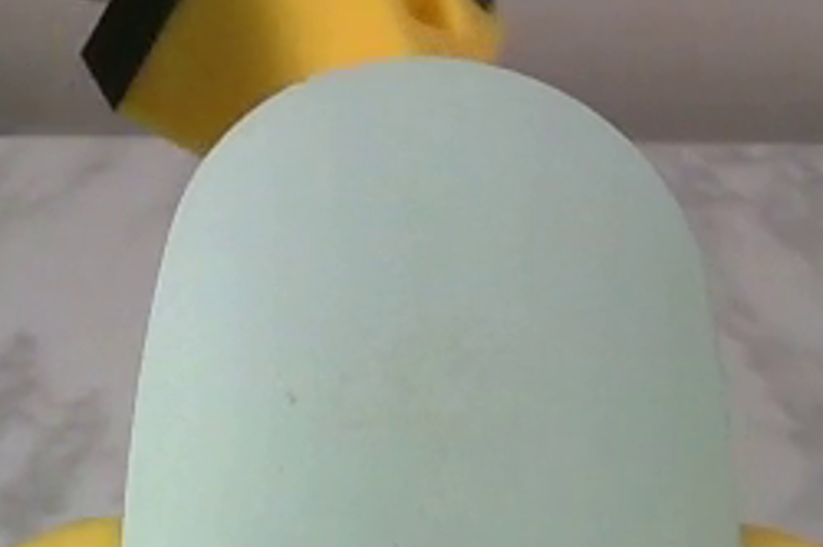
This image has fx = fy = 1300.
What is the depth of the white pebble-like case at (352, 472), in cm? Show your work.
Real size ≈ 4.0 cm
Endpoints: (130, 472), (732, 472)
Apparent size = 732 - 130 = 602 px
Depth = focal length * real size / apparent size = 1300 * 4.0 / 602 = 8.6 cm
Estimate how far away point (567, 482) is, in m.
0.08
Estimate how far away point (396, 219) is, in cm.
9.3
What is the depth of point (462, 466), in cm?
8.3
